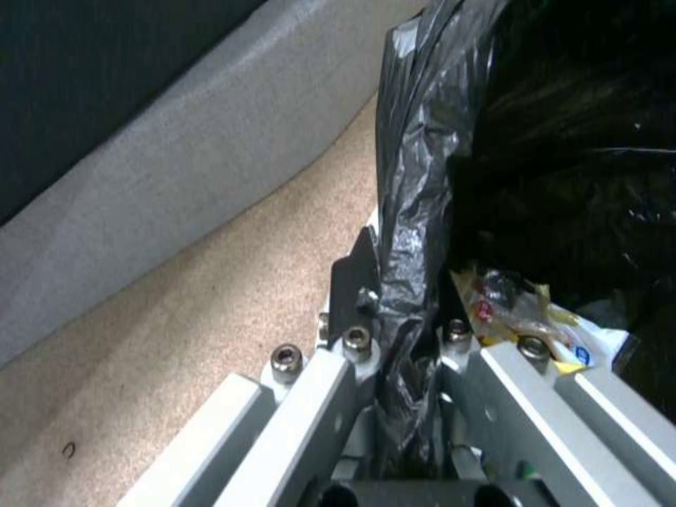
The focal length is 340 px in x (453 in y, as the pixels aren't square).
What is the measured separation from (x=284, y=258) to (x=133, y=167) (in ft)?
0.65

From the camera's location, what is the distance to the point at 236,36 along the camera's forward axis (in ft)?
1.24

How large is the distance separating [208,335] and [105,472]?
6.50 inches

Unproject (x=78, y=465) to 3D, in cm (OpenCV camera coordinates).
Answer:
(-32.0, 19.1, 42.5)

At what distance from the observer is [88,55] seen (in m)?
0.29

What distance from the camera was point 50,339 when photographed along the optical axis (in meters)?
0.50

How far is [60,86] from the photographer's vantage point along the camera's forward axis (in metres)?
0.29

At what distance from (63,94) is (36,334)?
320 mm

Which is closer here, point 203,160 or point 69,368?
point 203,160

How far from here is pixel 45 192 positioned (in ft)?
1.11

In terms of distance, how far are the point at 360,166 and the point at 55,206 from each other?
37.3cm

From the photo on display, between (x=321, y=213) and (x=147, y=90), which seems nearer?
(x=147, y=90)

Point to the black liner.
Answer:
(423, 175)

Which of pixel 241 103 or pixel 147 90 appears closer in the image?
pixel 147 90

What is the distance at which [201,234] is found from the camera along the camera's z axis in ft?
1.68

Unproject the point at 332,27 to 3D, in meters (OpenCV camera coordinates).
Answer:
(-0.006, -0.216, 0.431)

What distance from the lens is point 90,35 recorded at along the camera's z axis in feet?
0.95

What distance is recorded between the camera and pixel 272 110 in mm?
438
